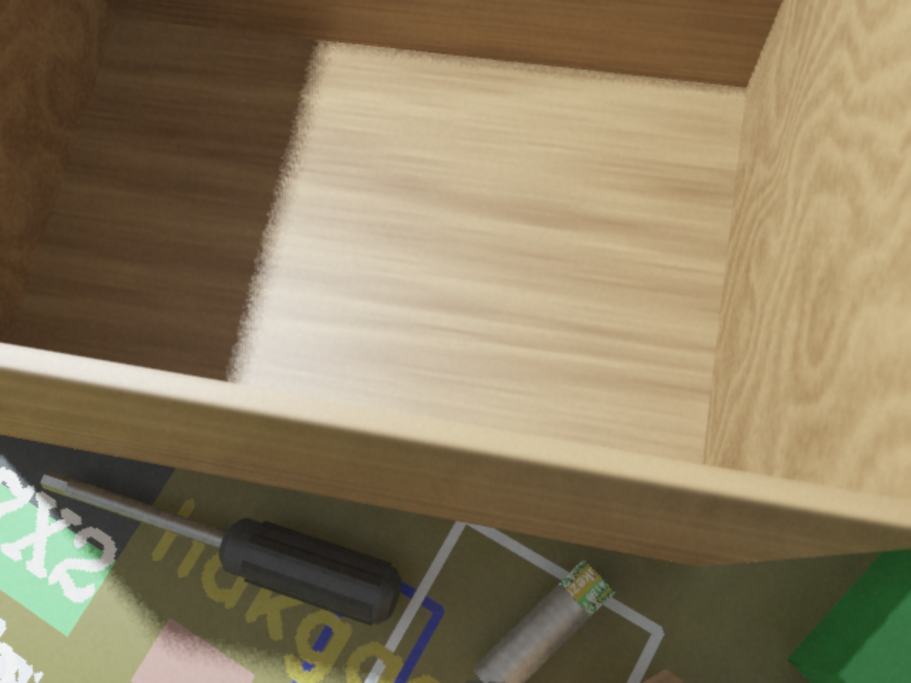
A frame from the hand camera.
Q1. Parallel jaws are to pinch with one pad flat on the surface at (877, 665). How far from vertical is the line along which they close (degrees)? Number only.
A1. 0

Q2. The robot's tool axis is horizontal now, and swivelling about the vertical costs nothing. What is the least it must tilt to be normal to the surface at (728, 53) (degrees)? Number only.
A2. 0

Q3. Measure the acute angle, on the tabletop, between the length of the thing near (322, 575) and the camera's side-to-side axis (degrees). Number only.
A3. 18

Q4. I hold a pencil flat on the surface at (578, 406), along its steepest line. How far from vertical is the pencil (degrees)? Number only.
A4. 90

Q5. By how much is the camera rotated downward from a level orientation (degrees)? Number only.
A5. 74

